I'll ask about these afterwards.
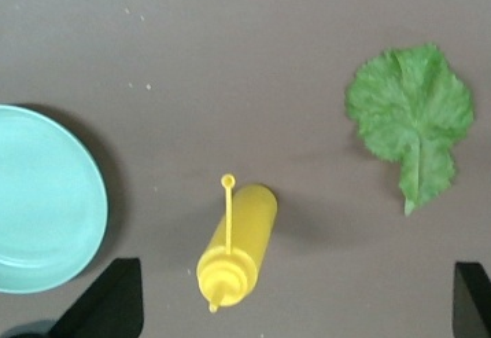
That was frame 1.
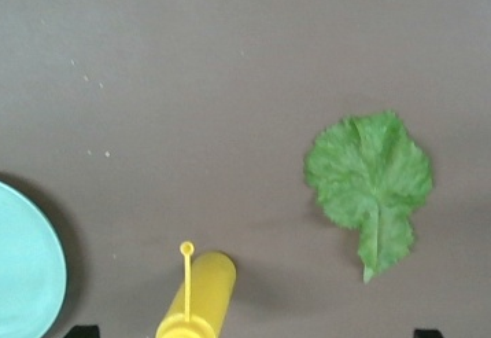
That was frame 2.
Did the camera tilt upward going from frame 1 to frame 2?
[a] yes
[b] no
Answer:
[a]
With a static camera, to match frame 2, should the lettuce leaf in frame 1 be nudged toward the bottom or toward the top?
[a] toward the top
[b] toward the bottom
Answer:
[b]
